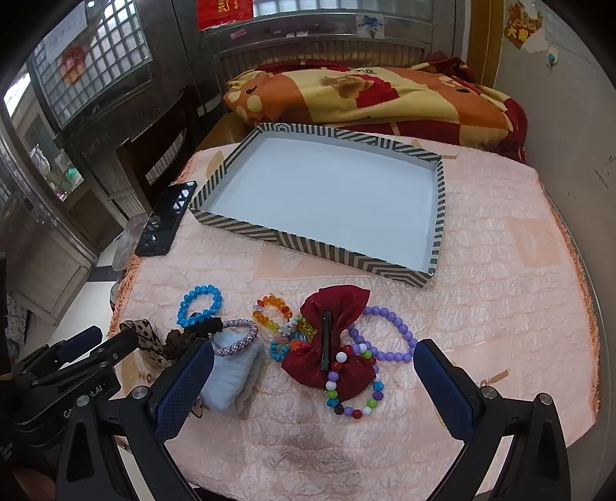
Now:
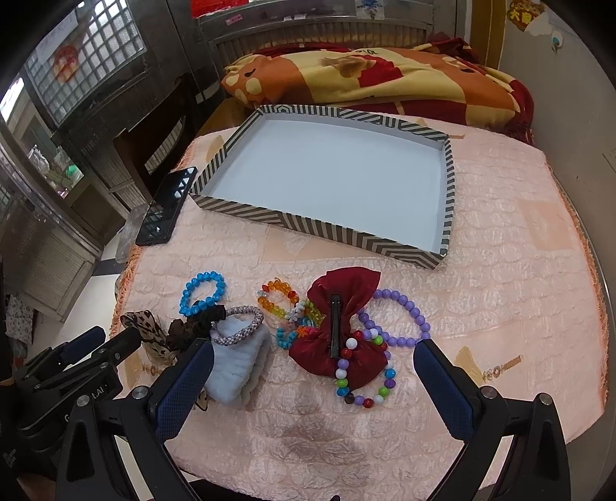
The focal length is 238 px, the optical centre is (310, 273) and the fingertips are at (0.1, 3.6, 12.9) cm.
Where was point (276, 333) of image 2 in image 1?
[269, 346]
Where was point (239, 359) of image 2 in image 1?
[234, 369]
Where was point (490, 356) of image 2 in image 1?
[476, 370]
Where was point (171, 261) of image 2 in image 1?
[170, 273]
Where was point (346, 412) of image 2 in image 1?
[336, 423]
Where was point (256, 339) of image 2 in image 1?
[251, 351]
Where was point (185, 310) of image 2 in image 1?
[183, 321]
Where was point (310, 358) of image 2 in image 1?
[301, 371]
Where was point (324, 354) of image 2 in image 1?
[315, 367]
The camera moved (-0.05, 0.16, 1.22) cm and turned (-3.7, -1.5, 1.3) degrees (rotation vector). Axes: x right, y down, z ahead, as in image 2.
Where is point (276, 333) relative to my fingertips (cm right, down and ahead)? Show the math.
In image 1: (269, 346)
Lens distortion: small
With the camera's turn undone = (269, 346) rotated by (3.7, 1.5, -1.3) degrees = (278, 330)
Parallax in y = 330 - 333 = -3 px, too small to triangulate
Depth: about 21.8 cm
Right of the camera: about -3.2 cm
Down from the camera: about 5.7 cm
From the fingertips = (right, down, depth) - fingertips = (-3.2, 5.7, 21.8) - (0.1, 3.6, 12.9) = (-3.3, 2.1, 8.9) cm
Between the fingers? no
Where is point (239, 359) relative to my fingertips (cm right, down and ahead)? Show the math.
In image 1: (234, 369)
Lens distortion: small
With the camera's turn undone = (234, 369) rotated by (3.7, 1.5, -1.3) degrees = (244, 352)
Parallax in y = 352 - 359 = -7 px, too small to triangulate
Depth: about 18.5 cm
Right of the camera: about -6.0 cm
Down from the camera: about 7.3 cm
From the fingertips = (right, down, depth) - fingertips = (-6.0, 7.3, 18.5) - (0.1, 3.6, 12.9) = (-6.1, 3.7, 5.6) cm
Between the fingers? no
